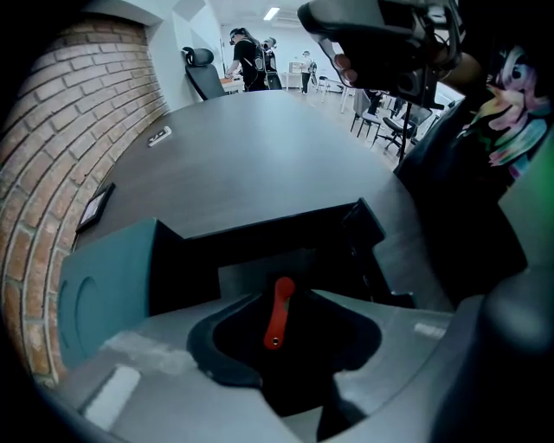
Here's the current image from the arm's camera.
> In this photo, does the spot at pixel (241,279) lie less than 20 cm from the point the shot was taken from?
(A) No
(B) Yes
B
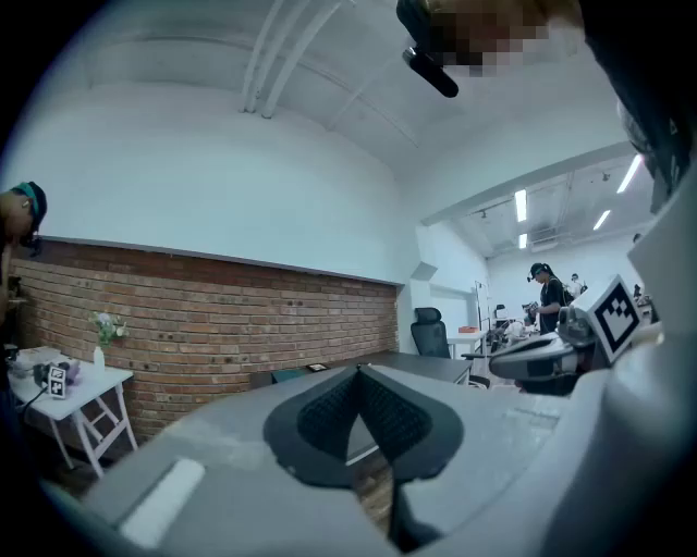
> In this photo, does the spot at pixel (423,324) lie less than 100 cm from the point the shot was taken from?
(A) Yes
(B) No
B
